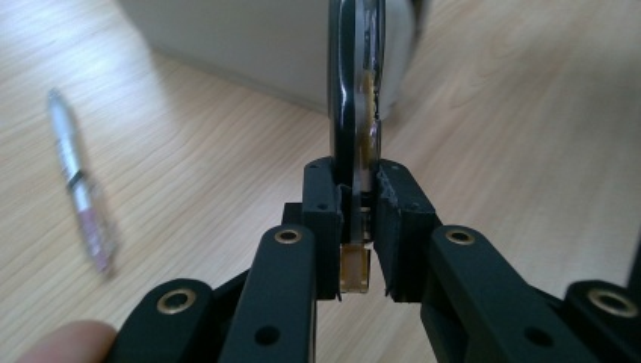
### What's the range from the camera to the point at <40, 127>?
Around 21.2cm.

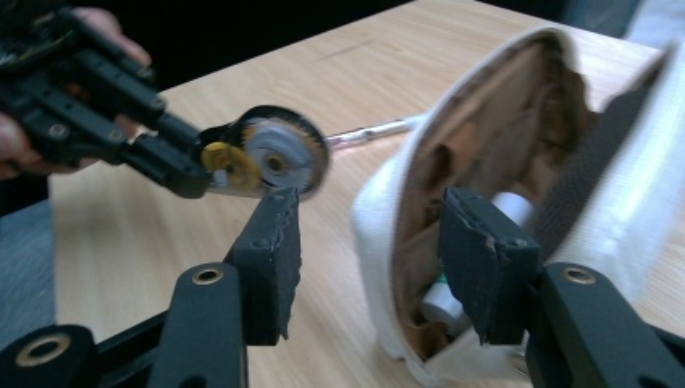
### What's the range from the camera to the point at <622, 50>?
Around 38.3cm.

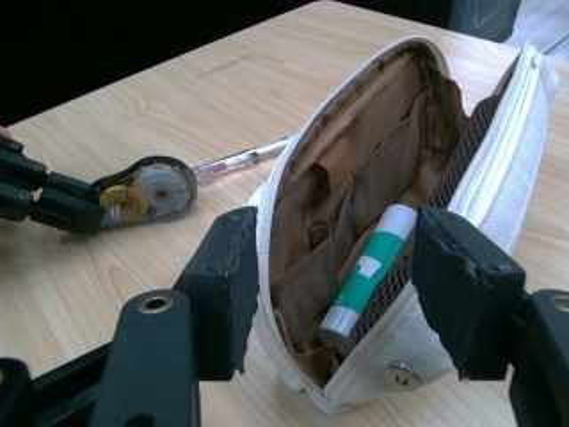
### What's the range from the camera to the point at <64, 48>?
Around 95.9cm.

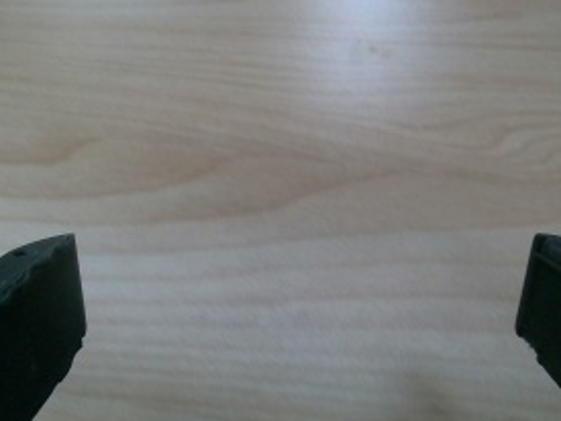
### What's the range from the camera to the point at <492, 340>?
Around 12.5cm.

